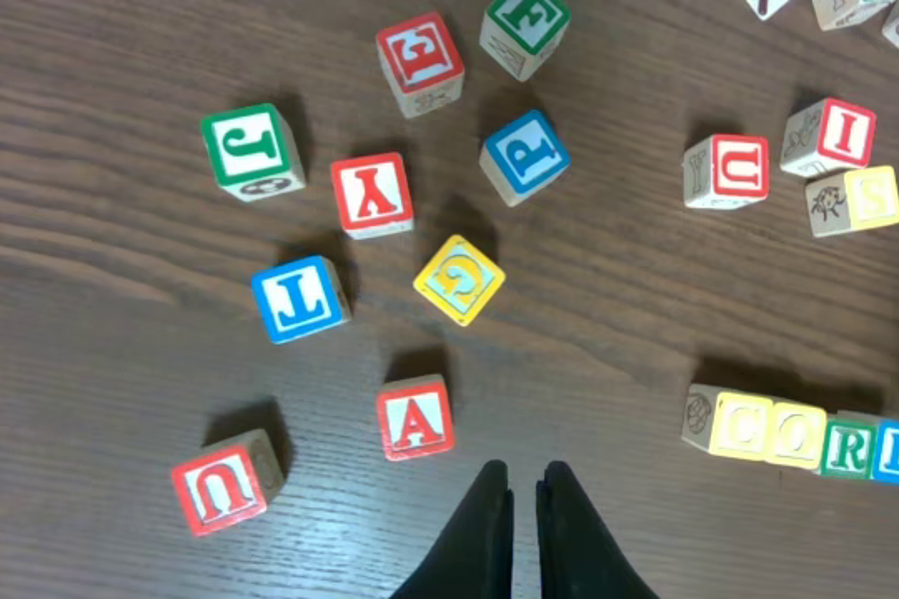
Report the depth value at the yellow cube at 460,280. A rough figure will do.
24 centimetres

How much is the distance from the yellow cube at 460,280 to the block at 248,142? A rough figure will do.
10 centimetres

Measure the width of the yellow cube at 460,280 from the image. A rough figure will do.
3 centimetres

